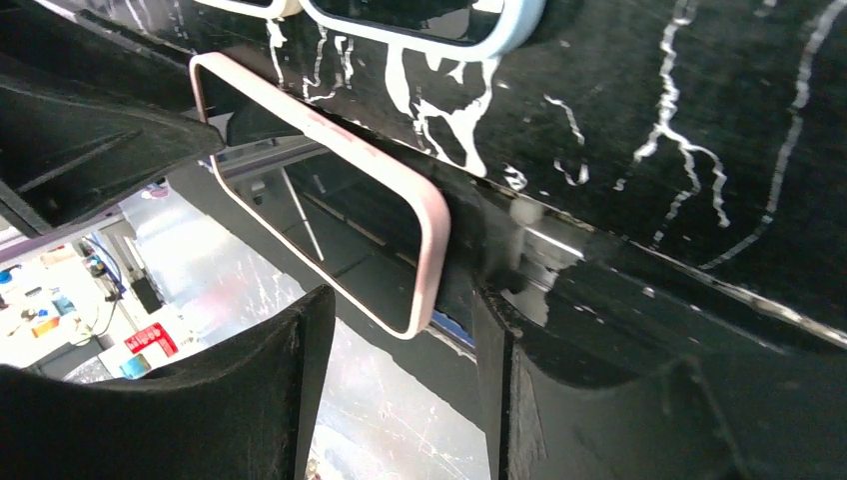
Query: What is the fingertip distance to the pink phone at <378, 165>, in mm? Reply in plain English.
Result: 45 millimeters.
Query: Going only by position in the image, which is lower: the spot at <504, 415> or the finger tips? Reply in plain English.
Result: The spot at <504, 415> is lower in the image.
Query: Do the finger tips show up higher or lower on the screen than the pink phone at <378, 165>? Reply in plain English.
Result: The finger tips are lower in the picture.
